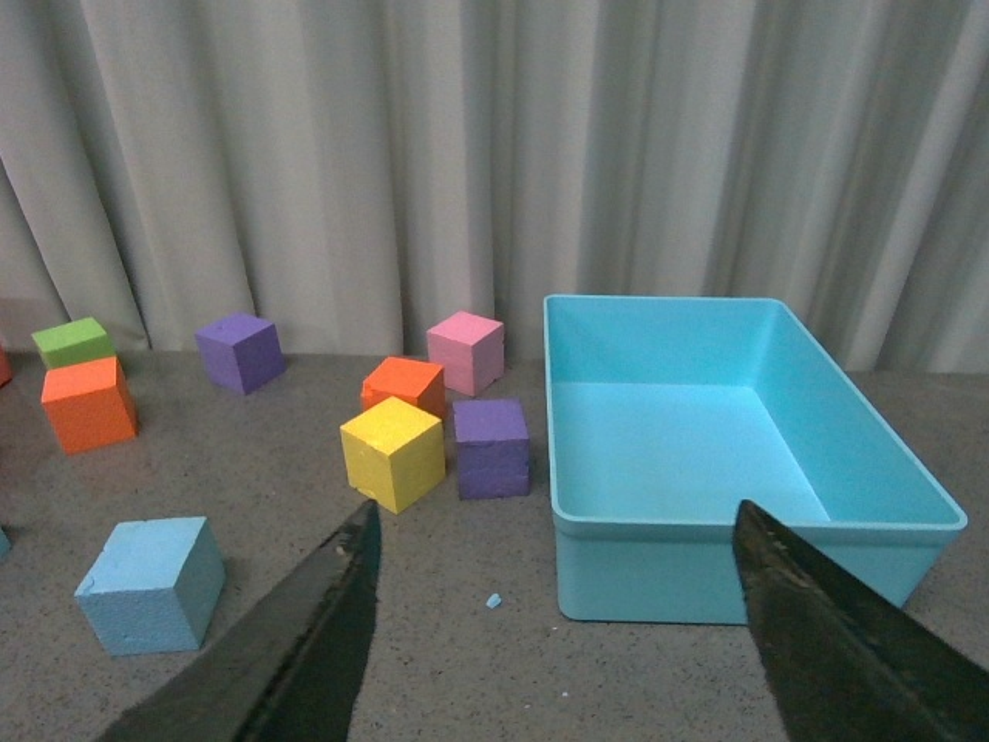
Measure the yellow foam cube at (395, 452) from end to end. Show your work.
True span ≈ 8.3 cm
Endpoints: (370, 410), (421, 496)
Span in pixels = √((421 - 370)² + (496 - 410)²) = 100 px
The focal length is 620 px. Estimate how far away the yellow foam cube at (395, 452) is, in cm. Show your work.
Depth = focal length · true span / span in pixels = 620 · 8.3 / 100 = 51.5 cm
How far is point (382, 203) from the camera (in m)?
0.661
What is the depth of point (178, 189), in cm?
62.1
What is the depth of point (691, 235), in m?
0.663
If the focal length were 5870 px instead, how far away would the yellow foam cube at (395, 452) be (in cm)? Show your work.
Depth = focal length · true span / span in pixels = 5870 · 8.3 / 100 = 487.2 cm
